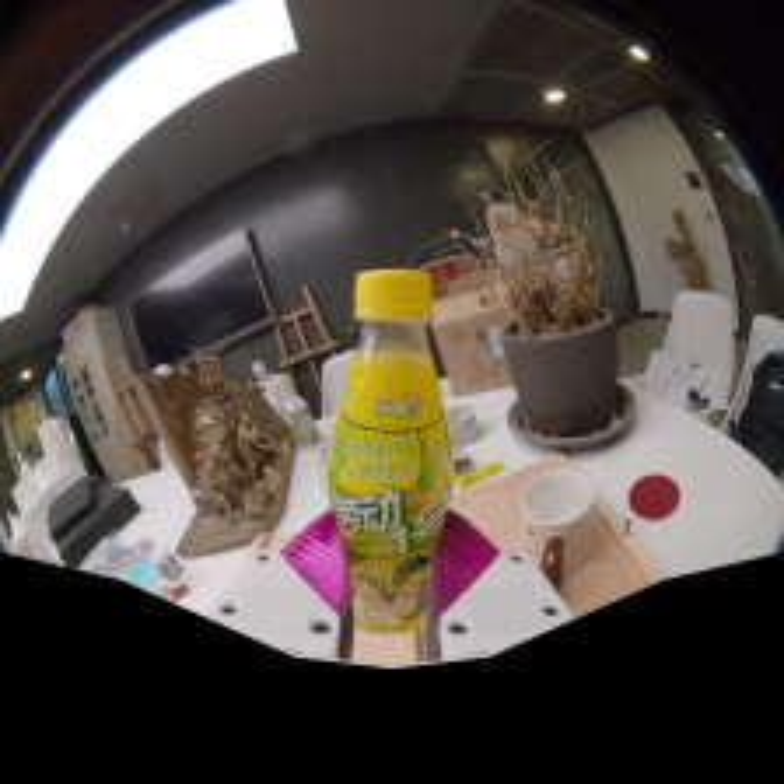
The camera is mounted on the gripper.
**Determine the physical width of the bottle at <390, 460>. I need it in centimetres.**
4.0

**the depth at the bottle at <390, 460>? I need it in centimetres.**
9.7

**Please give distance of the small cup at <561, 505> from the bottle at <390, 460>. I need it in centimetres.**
32.0

